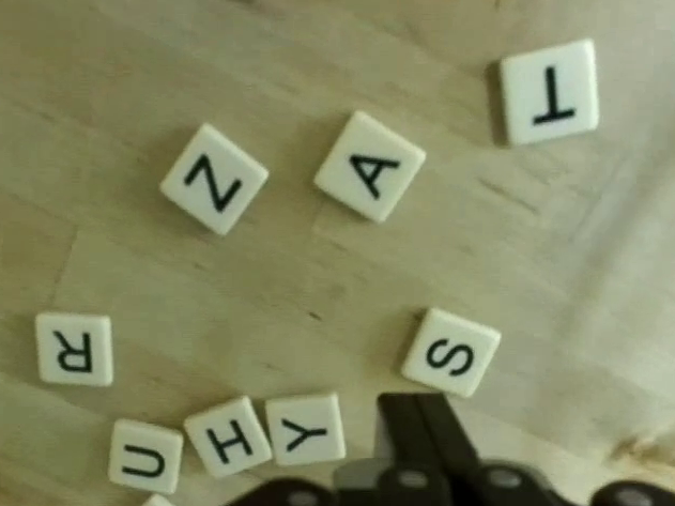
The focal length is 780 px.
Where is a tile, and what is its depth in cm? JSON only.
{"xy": [371, 167], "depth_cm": 17.6}
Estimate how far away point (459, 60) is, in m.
0.170
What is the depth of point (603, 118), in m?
0.172
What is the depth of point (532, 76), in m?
0.166
